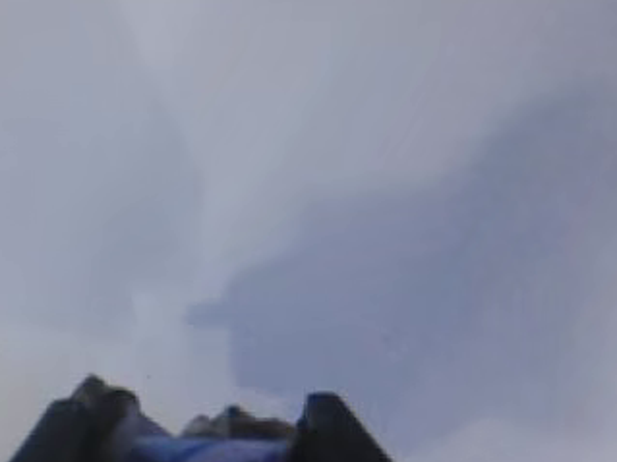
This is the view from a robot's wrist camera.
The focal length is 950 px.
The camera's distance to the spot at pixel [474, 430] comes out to 15.3 cm.
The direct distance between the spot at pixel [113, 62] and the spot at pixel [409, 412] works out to 7.1 cm.
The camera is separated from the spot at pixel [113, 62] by 12.1 cm.
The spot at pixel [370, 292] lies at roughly 14.0 cm from the camera.
